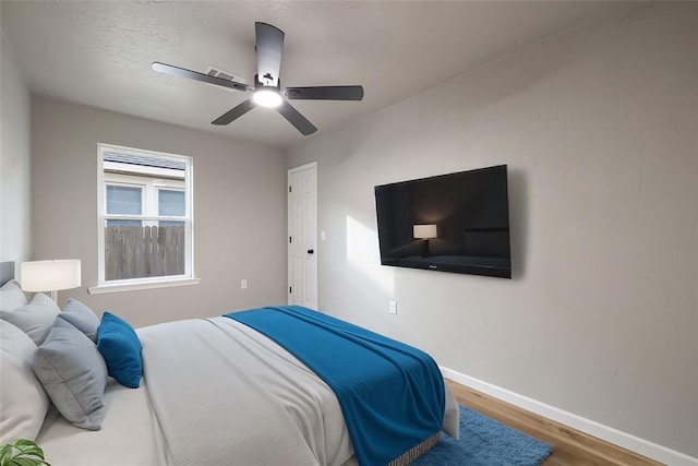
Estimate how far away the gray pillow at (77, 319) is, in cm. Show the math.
Endpoints: (58, 314), (96, 342)
Physical size ≈ 25.2 cm
Size in the image = √((96 - 58)² + (342 - 314)²) = 47 px
Focal length ≈ 320 px
Distance = focal length × physical size / size in the image = 320 × 25.2 / 47 = 171.6 cm
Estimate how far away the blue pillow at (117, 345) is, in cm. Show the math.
Endpoints: (105, 312), (136, 388)
Physical size ≈ 39.9 cm
Size in the image = √((136 - 105)² + (388 - 312)²) = 82 px
Distance = focal length × physical size / size in the image = 320 × 39.9 / 82 = 155.7 cm
